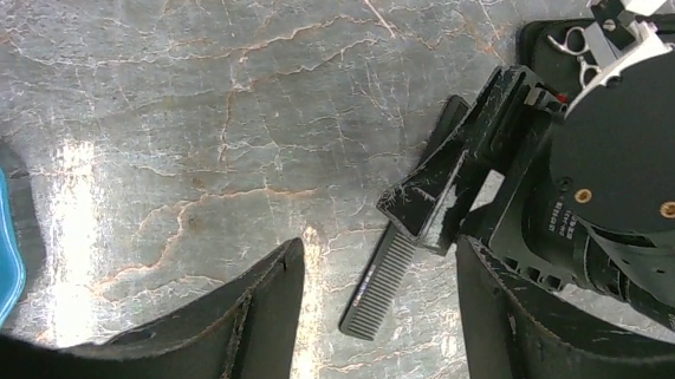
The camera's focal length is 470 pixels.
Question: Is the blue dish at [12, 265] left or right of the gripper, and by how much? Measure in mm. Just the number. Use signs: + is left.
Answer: +171

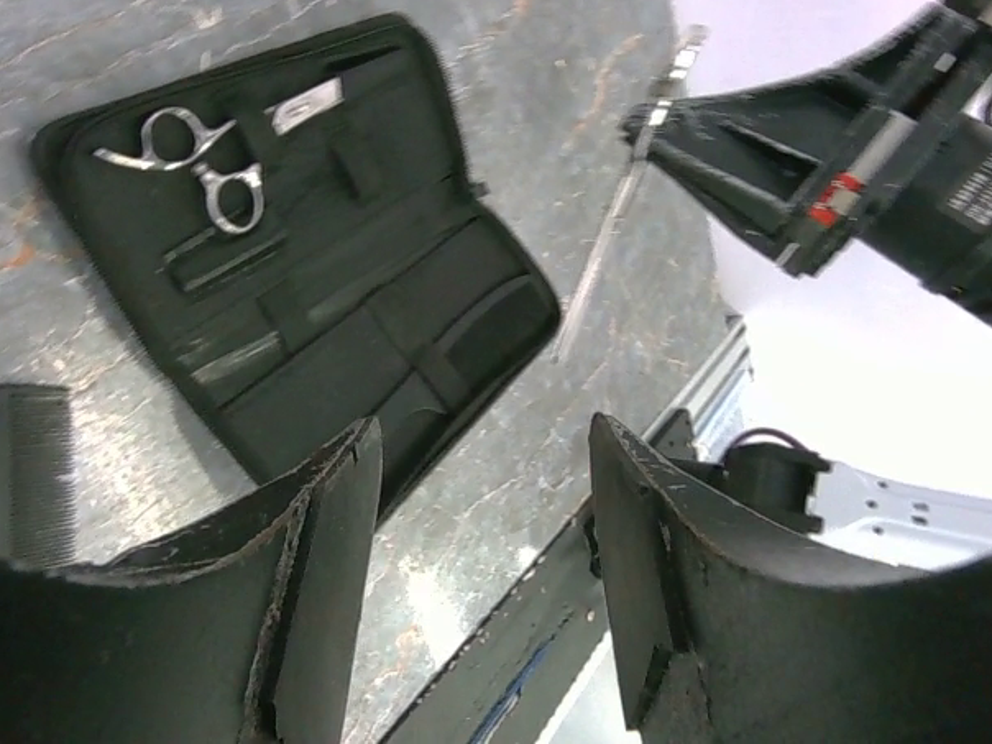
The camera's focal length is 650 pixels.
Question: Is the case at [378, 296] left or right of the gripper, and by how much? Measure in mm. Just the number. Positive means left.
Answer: +58

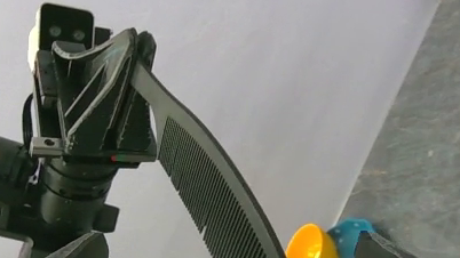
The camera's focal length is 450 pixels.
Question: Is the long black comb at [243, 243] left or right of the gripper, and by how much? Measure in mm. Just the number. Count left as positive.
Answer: -4

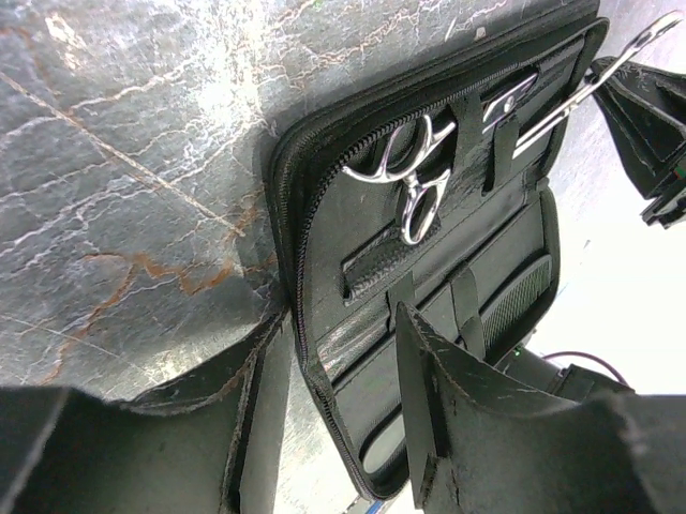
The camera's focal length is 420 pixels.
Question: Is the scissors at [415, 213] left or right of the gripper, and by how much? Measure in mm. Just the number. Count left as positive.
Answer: -27

